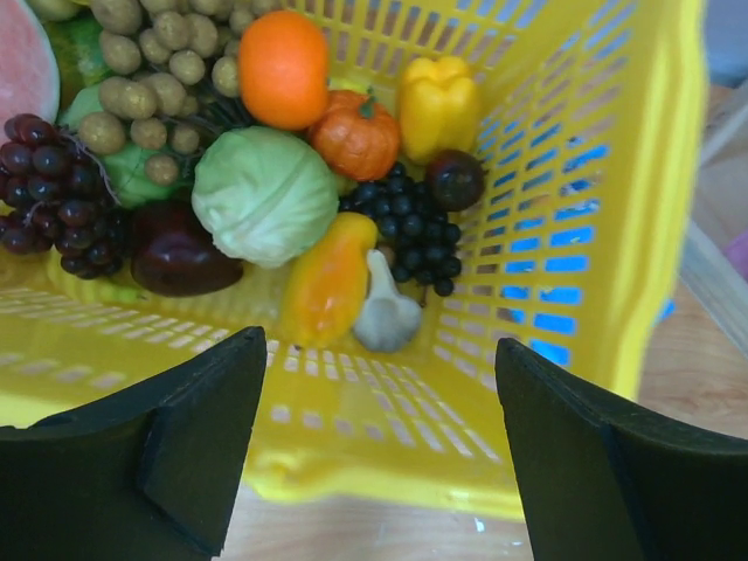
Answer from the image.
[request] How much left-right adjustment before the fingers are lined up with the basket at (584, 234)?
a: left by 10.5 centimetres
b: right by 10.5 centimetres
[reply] b
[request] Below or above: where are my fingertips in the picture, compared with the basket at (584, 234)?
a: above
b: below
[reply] b
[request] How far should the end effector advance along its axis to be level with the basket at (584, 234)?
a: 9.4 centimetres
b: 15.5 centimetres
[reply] a
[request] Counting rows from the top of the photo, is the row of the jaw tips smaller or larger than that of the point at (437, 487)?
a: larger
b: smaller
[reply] b
